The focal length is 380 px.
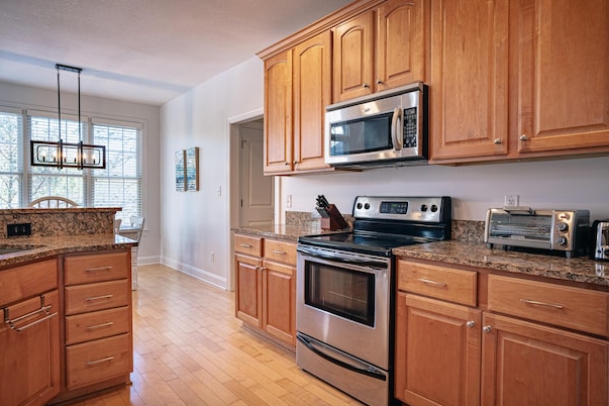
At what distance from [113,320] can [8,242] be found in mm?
766

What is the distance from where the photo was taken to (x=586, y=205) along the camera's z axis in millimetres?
1883

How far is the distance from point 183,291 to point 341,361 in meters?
2.90

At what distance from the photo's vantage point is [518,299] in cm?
156

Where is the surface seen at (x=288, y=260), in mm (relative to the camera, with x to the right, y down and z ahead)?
(-114, 403, 2699)

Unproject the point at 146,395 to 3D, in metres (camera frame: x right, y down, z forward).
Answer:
(-0.92, 1.13, 2.22)

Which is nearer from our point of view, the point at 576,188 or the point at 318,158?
the point at 576,188

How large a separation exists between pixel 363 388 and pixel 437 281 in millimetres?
783

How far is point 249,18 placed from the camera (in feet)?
10.7

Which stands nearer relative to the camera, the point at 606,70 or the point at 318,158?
the point at 606,70

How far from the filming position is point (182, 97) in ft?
19.0

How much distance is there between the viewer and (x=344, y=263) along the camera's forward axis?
2203 mm

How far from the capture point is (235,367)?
8.50 ft

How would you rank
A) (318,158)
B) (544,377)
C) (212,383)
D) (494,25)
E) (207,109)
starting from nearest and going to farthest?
(544,377) → (494,25) → (212,383) → (318,158) → (207,109)

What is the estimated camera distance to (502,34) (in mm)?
1852

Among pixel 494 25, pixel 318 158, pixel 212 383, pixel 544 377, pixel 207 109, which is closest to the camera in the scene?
pixel 544 377

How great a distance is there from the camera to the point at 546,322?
1479 millimetres

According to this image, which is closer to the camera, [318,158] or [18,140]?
[318,158]

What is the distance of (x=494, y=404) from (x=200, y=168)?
14.6 feet

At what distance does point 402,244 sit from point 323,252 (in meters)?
0.48

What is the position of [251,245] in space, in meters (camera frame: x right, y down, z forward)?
(-0.42, 0.34, 3.06)

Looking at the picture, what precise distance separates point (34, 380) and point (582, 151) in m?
2.77

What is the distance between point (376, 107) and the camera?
2383 millimetres
